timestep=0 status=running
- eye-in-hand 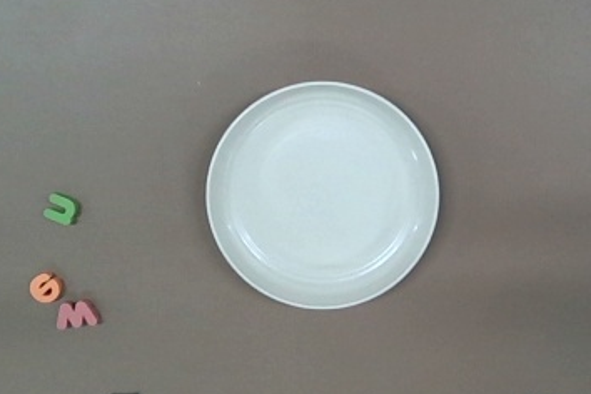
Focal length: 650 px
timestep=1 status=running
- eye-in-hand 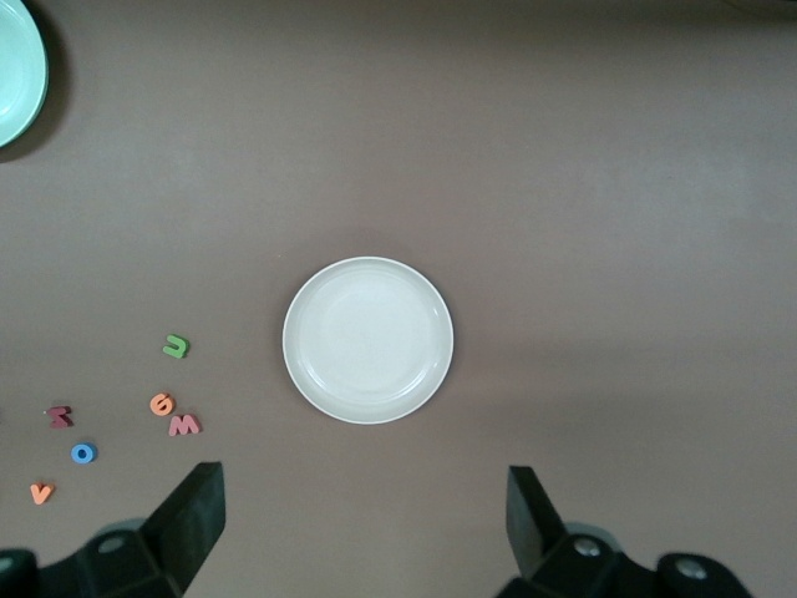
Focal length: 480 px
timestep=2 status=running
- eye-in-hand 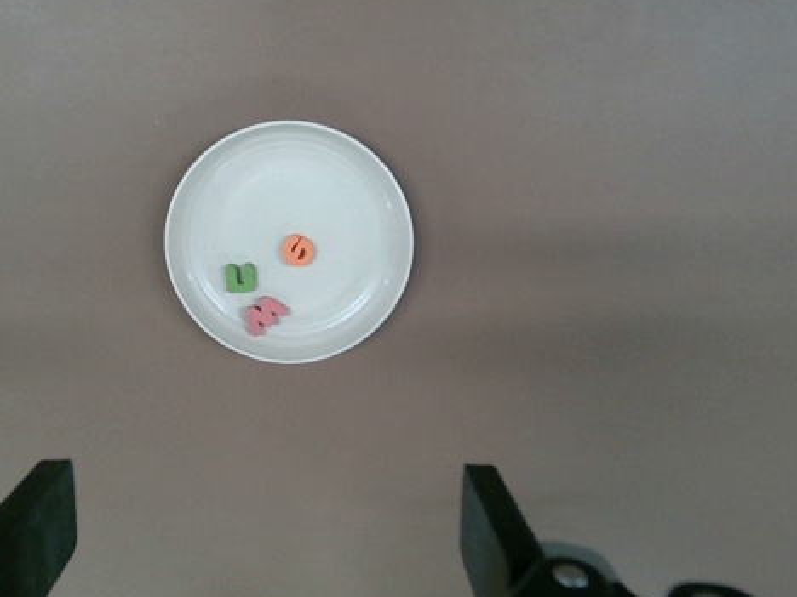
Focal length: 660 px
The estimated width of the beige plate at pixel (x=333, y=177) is 200 millimeters.
